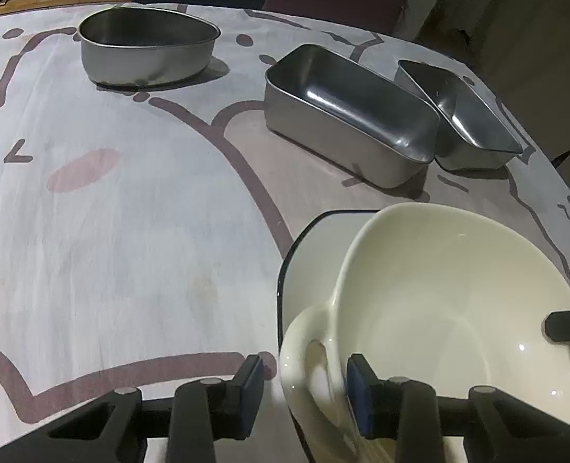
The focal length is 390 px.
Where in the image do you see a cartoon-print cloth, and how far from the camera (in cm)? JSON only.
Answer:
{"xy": [71, 258], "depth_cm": 18.9}

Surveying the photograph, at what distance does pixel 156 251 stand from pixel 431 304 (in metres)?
0.15

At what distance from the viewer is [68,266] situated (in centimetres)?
18.6

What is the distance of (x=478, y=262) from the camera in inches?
8.16

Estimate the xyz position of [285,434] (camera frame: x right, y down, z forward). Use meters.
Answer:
(-0.001, 0.095, 0.167)

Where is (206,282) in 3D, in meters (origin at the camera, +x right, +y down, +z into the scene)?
(-0.042, 0.027, 0.205)

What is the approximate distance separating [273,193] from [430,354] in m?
0.14

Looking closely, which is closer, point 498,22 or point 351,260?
point 351,260

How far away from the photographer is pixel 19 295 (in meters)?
0.17

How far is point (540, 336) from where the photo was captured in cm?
19.5

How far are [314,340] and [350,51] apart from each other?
0.41 metres

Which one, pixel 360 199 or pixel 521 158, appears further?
pixel 521 158

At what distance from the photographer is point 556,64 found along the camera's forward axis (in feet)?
6.30

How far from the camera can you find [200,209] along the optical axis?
0.23m

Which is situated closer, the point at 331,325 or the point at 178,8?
the point at 331,325

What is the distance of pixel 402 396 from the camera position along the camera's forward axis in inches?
3.58

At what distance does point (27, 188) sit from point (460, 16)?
3.23 m

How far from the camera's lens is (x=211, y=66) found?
0.33 m
